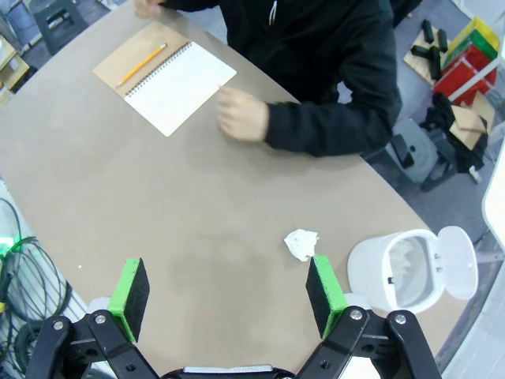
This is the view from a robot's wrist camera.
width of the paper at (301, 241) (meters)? 0.055
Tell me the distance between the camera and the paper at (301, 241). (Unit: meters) 0.511
